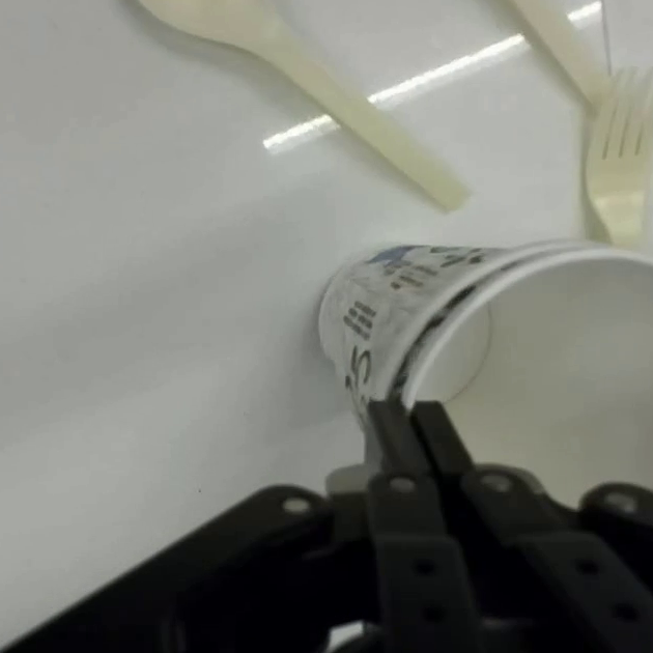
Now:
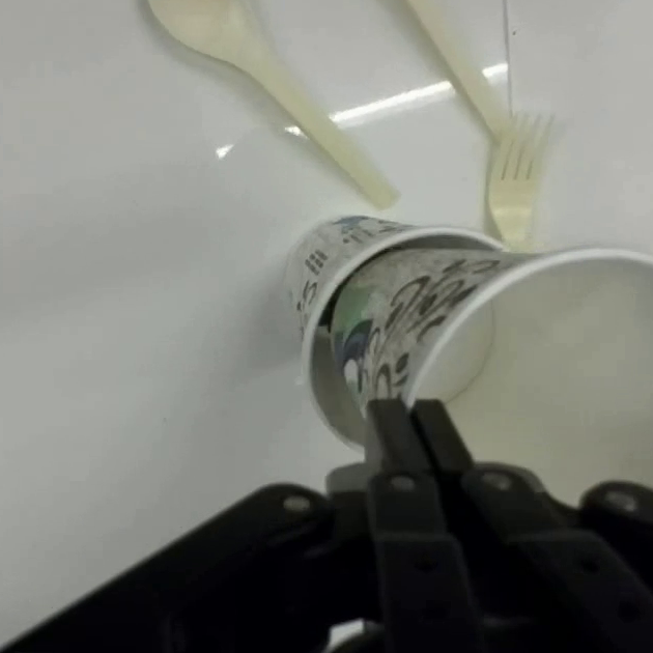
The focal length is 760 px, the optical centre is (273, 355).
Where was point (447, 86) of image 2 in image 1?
[519, 40]
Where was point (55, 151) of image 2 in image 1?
[28, 181]
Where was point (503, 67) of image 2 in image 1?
[595, 7]
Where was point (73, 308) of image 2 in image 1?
[73, 369]
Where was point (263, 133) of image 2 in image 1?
[288, 130]
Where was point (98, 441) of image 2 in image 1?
[122, 521]
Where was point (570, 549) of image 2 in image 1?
on the gripper
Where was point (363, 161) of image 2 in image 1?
[419, 152]
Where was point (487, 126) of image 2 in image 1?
[580, 91]
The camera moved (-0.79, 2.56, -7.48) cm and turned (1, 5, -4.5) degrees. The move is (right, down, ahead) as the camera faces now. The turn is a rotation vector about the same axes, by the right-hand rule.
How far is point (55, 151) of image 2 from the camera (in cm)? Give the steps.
In image 1: (28, 181)
Lens distortion: small
With the camera's turn undone = (28, 181) rotated by (-1, -5, 4.5) degrees = (-32, 168)
Disparity in x = -32 - 55 = -87 px
Pixels from centre = -32 - 273 = -305 px
Depth = (focal length × move right - pixels from centre × move ahead) / disparity = (760 × (-0.79) - (-305) × (-7.48)) / (-87) = (-600.4 - 2281.4) / (-87) = -2881.8 / (-87) = 33.1 cm
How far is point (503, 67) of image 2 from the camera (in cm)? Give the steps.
In image 1: (595, 7)
Lens distortion: small
With the camera's turn undone = (595, 7) rotated by (-1, -5, 4.5) degrees = (542, 57)
Disparity in x = 542 - 503 = 39 px
Pixels from centre = 542 - 273 = 269 px
Depth = (focal length × move right - pixels from centre × move ahead) / disparity = (760 × (-0.79) - 269 × (-7.48)) / 39 = (-600.4 - (-2012.12)) / 39 = 1411.72 / 39 = 36.2 cm
